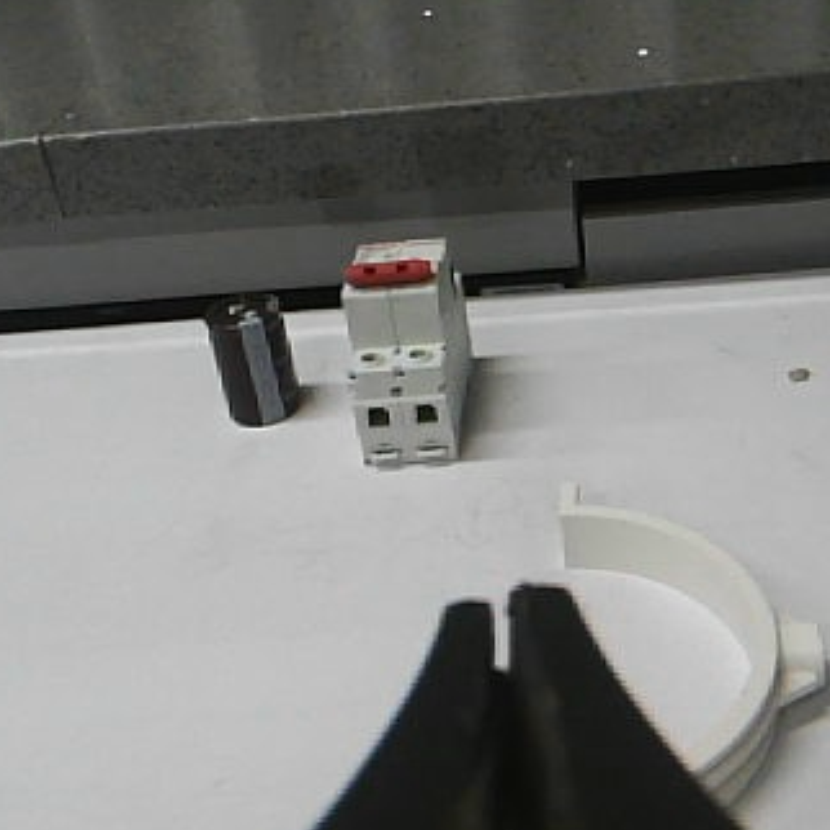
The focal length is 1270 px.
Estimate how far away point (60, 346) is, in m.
0.586
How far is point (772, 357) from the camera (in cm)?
50.6
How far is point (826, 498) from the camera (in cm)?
42.3
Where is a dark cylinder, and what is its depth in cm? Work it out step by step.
Position in the image: (248, 326)
Endpoints: (238, 298), (271, 420)
Size in the image = sqrt((271 - 238)^2 + (420 - 298)^2) = 126 px
True size: about 5.0 cm
Distance from the camera = focal length * true size / size in the image = 1270 * 5.0 / 126 = 50.4 cm
